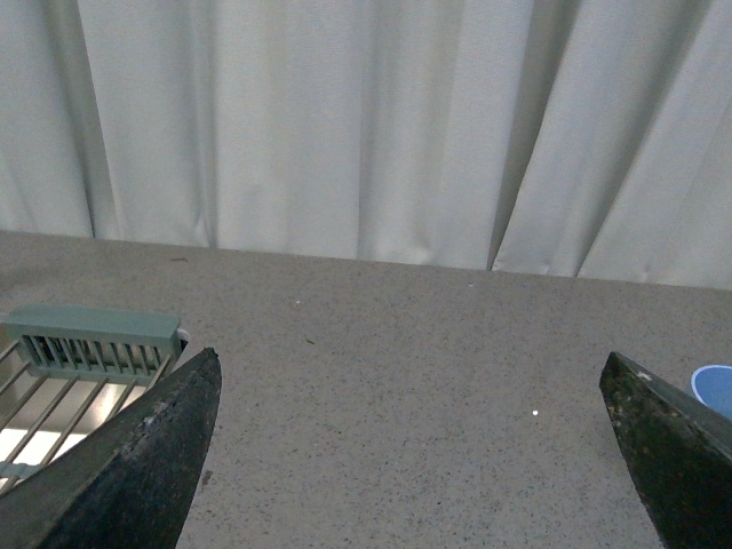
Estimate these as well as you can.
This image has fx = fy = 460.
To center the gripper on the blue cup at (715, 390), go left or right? right
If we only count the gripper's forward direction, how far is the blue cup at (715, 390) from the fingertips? 184 millimeters
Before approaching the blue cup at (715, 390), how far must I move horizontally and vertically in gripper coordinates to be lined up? 263 millimeters to the right; 184 millimeters down
